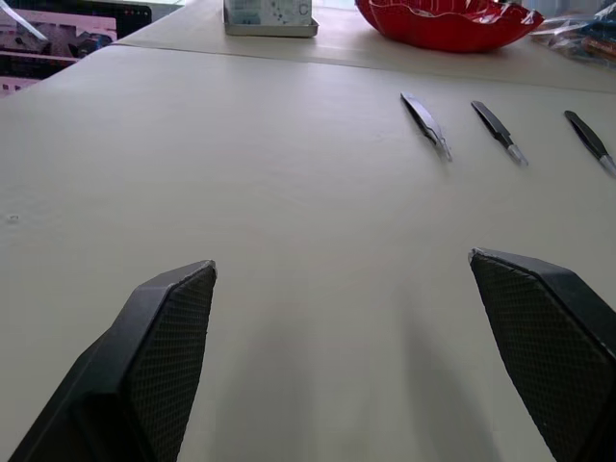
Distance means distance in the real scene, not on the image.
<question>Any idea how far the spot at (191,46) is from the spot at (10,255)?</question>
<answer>32.1 cm</answer>
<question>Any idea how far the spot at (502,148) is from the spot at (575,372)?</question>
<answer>23.6 cm</answer>
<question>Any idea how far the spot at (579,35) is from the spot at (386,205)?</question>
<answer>46.8 cm</answer>
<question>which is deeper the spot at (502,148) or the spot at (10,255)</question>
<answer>the spot at (502,148)</answer>
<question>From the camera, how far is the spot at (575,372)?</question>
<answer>6.3 cm</answer>
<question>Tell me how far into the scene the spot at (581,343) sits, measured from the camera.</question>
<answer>6.2 cm</answer>
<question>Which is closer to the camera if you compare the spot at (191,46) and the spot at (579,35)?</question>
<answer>the spot at (191,46)</answer>
